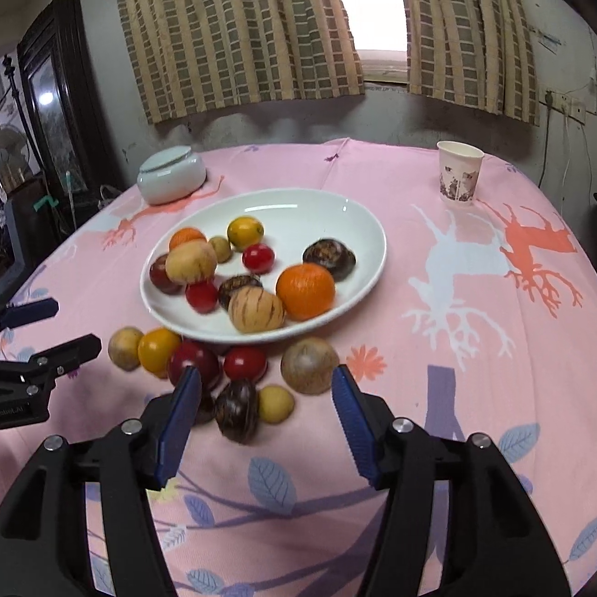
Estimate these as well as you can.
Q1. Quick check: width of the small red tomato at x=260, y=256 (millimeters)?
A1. Roughly 32 mm.

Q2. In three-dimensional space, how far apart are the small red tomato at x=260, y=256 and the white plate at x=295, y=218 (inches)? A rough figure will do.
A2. roughly 4 in

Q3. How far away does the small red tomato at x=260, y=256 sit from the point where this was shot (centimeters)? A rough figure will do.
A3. Roughly 27 cm.

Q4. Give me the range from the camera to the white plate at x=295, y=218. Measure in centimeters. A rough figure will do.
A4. Roughly 34 cm from the viewpoint.

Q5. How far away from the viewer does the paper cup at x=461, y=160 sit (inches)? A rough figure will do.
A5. 11 in, roughly.

